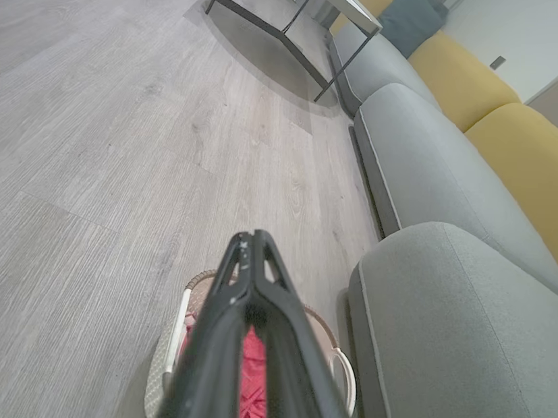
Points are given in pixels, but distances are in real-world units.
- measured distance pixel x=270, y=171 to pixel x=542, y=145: 1.42 metres
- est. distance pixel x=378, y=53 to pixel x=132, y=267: 2.01 metres
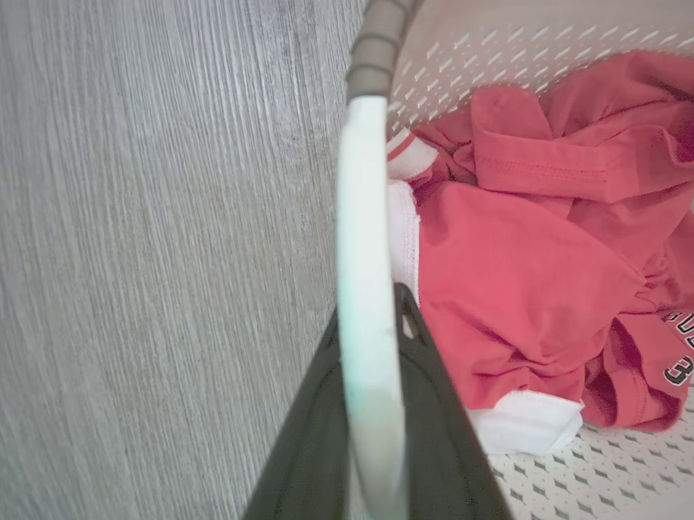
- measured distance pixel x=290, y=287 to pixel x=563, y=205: 0.17 metres
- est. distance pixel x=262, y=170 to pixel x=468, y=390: 0.17 metres
